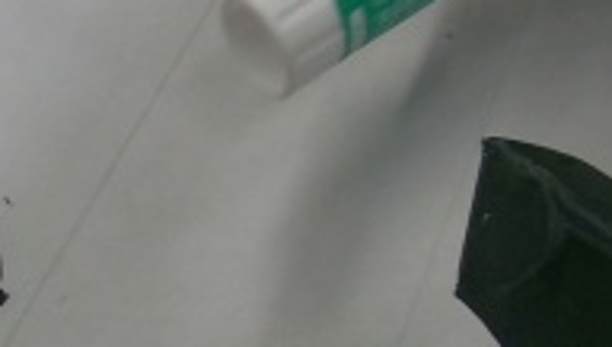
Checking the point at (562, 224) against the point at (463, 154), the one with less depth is the point at (562, 224).
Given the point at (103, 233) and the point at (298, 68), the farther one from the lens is the point at (103, 233).
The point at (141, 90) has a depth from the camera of 212mm.
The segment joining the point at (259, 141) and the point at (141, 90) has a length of 43mm.
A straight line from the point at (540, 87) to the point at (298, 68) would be 84mm long.
